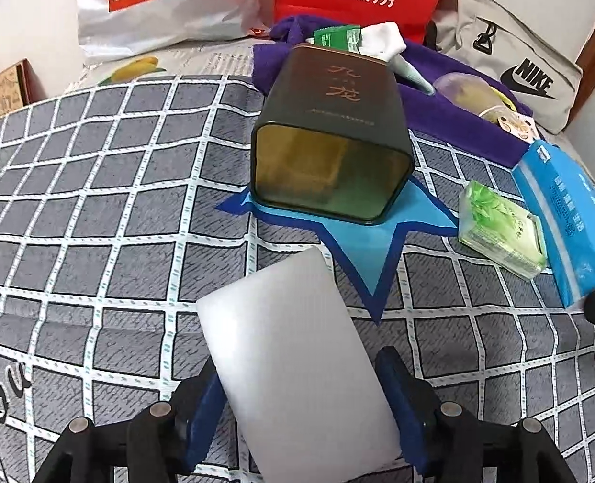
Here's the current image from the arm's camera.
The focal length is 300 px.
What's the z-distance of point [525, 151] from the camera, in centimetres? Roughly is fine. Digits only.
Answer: 23
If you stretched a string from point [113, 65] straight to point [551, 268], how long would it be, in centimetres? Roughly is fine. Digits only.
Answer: 54
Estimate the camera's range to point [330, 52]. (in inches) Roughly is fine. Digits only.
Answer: 7
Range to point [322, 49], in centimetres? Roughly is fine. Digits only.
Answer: 18
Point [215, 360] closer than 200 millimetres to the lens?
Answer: yes
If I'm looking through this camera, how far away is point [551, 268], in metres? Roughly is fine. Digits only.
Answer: 0.19
